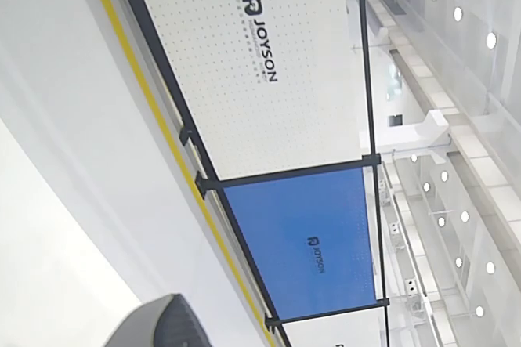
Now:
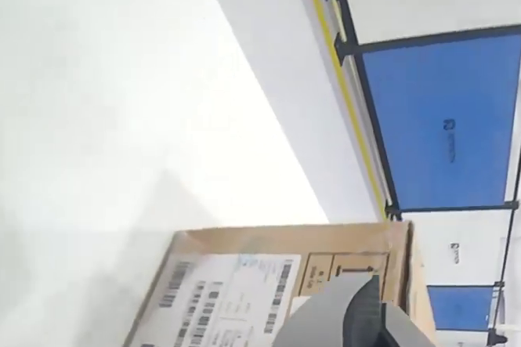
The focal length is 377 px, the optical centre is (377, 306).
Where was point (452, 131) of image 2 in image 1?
[317, 246]
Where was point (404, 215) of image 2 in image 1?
[285, 325]
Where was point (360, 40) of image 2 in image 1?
[220, 176]
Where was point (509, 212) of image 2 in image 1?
[382, 309]
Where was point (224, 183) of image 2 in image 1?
[71, 345]
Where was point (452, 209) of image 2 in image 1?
[332, 312]
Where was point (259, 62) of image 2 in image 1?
[121, 204]
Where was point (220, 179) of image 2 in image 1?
[67, 343]
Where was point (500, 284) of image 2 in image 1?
out of view
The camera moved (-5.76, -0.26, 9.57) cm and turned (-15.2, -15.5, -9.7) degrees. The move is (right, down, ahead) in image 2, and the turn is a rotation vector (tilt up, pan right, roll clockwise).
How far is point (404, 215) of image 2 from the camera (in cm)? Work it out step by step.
Match in image 1: (285, 325)
Lens distortion: small
Without the rotation = (285, 325) rotated by (15.2, 15.5, 9.7) degrees = (395, 217)
Shift in x = 395 - 404 = -9 px, too small to triangulate
Depth by eye ≈ 341.9 cm
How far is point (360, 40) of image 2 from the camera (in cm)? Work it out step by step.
Match in image 1: (220, 176)
Lens distortion: too large to triangulate
Depth by eye ≈ 208.4 cm
